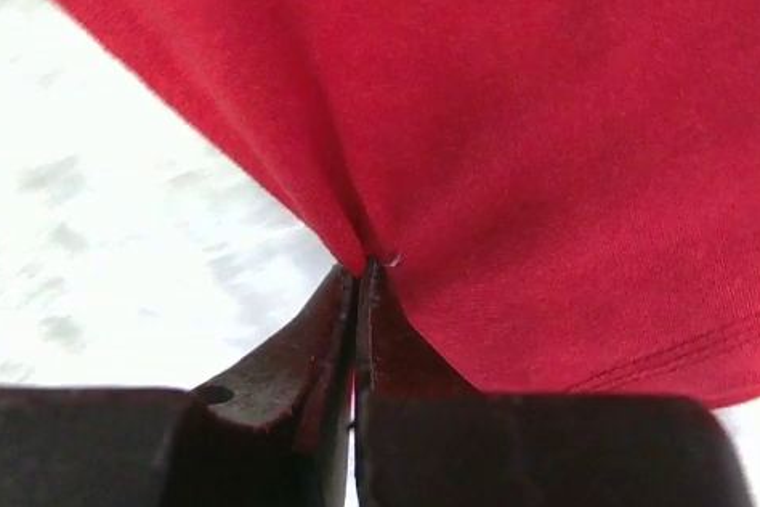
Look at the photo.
Right or left: which way to slide the gripper toward the red cloth at (555,61)?
Answer: right
